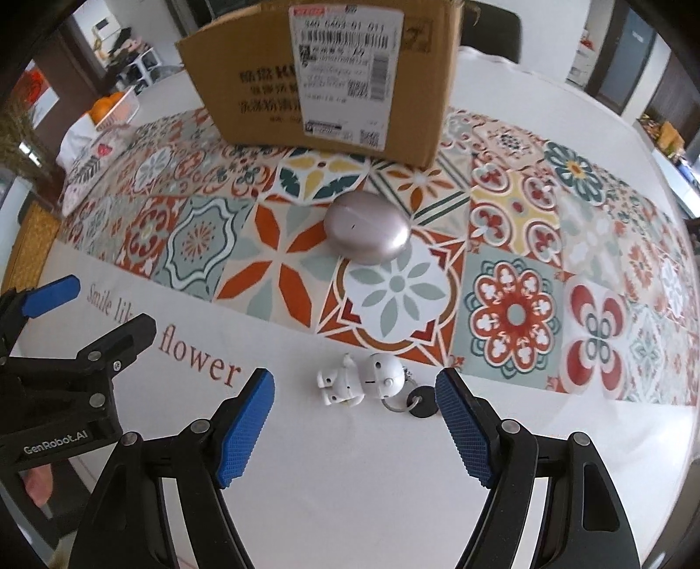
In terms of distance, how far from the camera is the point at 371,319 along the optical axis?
0.593 feet

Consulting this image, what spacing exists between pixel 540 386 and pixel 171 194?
407 millimetres

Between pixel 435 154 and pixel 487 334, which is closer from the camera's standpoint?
pixel 487 334

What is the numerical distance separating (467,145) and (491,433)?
0.866 feet

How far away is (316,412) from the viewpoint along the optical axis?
0.545 feet

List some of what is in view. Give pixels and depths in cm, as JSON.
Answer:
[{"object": "small white robot figure keychain", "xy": [359, 382], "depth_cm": 14.6}, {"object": "silver oval case", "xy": [368, 228], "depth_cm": 17.0}, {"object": "cardboard box", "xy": [324, 74], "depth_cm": 14.3}]

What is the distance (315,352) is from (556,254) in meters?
0.213

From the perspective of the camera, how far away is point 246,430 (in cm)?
8.0

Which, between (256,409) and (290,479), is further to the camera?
(290,479)

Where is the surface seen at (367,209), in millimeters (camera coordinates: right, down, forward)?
(9, -62, 174)

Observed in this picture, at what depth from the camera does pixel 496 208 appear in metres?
0.198

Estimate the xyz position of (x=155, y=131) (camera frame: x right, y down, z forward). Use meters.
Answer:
(-0.364, -0.311, 0.318)

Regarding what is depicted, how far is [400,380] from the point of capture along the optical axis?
14.5 cm

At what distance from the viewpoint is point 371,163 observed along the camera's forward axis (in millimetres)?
223

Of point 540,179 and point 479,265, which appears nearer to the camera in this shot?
point 479,265

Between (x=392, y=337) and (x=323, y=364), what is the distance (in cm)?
4.9

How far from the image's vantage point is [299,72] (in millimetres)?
143

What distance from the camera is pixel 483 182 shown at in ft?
0.680
